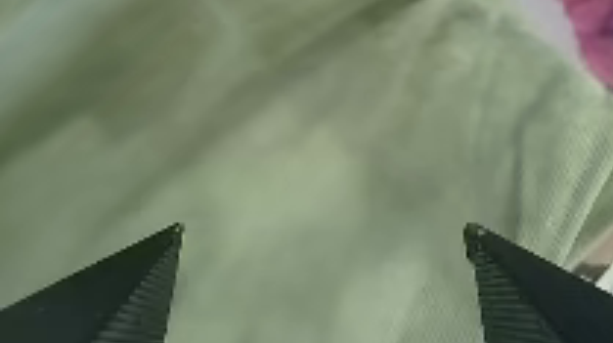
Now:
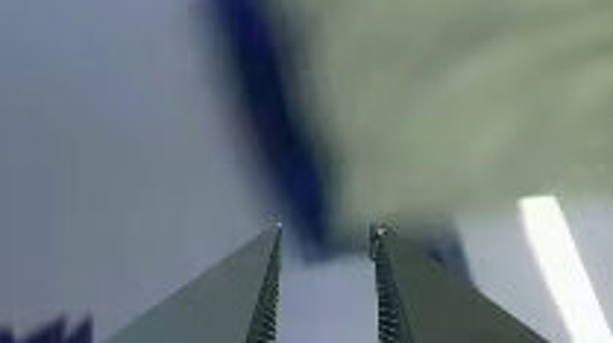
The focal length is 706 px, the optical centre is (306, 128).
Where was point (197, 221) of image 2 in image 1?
out of view
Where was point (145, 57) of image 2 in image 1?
out of view
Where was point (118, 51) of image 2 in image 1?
out of view
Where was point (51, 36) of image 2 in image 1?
out of view
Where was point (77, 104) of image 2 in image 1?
out of view
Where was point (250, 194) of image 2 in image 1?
out of view
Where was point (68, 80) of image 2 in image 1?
out of view
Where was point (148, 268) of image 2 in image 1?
out of view
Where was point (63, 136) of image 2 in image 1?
out of view
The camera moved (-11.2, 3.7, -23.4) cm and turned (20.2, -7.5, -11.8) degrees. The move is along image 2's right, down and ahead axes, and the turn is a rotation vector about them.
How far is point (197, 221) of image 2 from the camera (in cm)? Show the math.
Same point in image 1: out of view, so can't triangulate
Estimated depth ≈ 44.1 cm
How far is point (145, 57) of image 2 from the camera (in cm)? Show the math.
Same point in image 1: out of view, so can't triangulate
Estimated depth ≈ 46.0 cm
